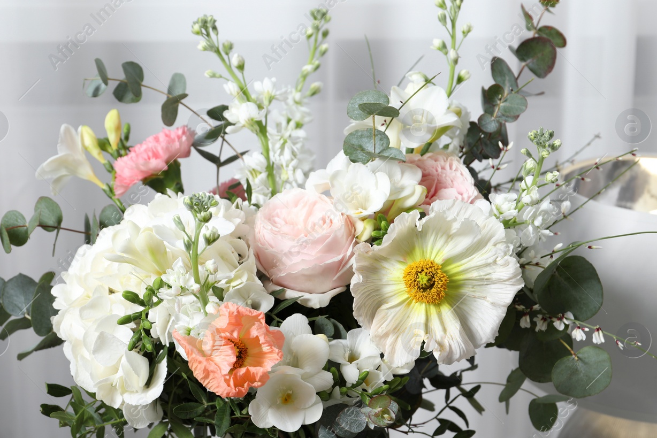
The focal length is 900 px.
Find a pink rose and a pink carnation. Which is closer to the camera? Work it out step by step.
Pink rose: at (304, 243), depth: about 48.3 cm
Pink carnation: at (152, 157), depth: about 55.0 cm
Depths: 48.3 < 55.0
Closer to the camera: pink rose
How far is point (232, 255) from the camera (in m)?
0.498
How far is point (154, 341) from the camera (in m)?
0.488
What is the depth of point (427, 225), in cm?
47.0
